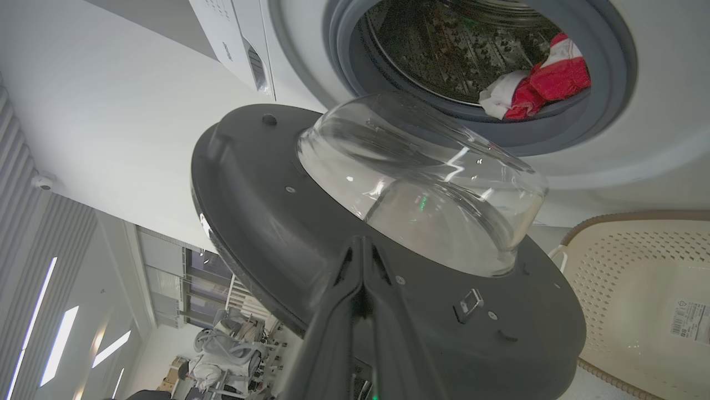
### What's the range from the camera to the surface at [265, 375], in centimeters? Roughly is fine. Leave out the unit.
311

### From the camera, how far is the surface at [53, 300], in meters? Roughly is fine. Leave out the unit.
2.63

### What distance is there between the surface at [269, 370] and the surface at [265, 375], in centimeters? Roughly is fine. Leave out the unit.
7

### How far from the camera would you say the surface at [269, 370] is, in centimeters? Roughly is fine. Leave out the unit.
317

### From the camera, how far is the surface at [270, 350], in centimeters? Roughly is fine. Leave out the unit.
329

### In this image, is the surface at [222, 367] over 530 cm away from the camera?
No

